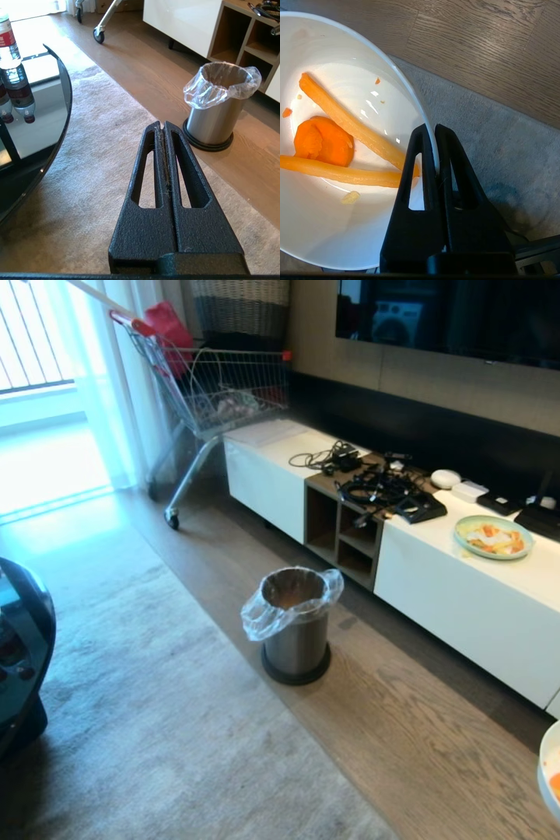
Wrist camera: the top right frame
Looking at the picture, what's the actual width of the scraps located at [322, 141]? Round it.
About 4 cm.
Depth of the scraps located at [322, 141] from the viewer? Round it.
Roughly 15 cm.
